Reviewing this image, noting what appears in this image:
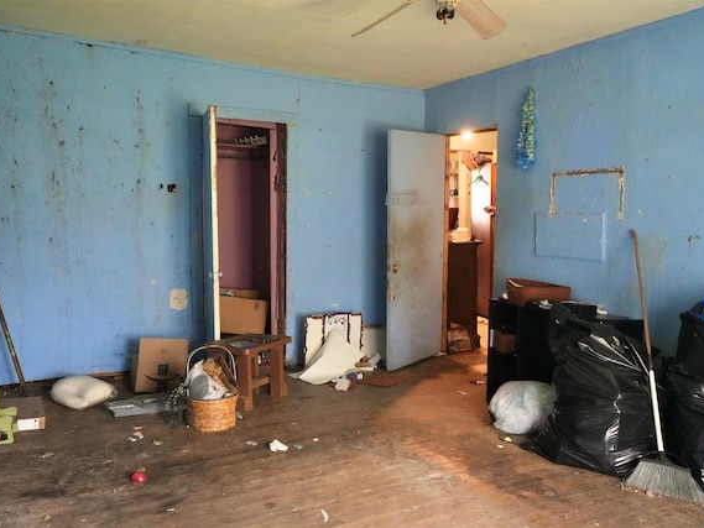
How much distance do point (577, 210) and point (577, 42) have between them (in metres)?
1.17

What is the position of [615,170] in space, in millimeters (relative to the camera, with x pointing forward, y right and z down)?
(3924, 1761, -628)

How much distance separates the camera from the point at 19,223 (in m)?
4.28

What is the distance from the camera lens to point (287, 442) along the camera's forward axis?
140 inches

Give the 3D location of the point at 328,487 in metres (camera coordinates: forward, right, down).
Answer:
(2.97, -0.12, 1.12)

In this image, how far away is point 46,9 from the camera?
12.1 ft

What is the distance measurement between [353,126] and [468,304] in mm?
2114

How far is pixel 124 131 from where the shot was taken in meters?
4.56

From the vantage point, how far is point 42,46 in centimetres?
423

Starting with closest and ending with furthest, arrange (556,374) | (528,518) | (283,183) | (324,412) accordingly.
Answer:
(528,518)
(556,374)
(324,412)
(283,183)

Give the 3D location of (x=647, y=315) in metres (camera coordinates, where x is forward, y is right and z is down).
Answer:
(3.76, 1.90, 0.33)

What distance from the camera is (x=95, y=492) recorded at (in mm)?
2895

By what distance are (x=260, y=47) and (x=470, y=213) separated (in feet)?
13.7

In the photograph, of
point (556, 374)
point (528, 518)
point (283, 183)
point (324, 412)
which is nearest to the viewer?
point (528, 518)

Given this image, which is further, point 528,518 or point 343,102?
point 343,102

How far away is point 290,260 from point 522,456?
269cm

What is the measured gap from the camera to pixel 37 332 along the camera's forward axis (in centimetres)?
440

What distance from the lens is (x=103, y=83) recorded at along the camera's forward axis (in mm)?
4448

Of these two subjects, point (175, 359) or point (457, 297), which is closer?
point (175, 359)

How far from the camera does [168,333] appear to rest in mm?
4845

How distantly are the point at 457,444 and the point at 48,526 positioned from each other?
84.9 inches

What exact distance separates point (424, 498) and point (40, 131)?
143 inches

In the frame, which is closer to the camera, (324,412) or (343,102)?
(324,412)
